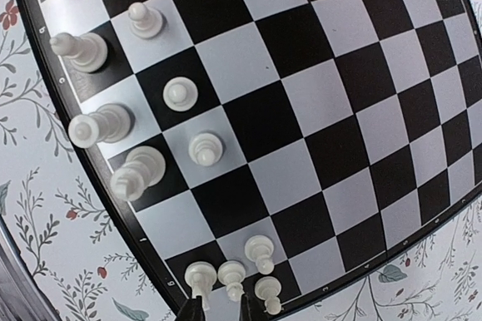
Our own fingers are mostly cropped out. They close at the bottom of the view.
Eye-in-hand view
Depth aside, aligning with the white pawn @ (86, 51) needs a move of 0.060 meters to the left and 0.085 meters up.
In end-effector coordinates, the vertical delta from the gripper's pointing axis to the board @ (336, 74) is 0.072 meters up.
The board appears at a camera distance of 0.133 meters.
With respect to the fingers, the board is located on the right.
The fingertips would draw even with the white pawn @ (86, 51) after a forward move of 0.061 meters.
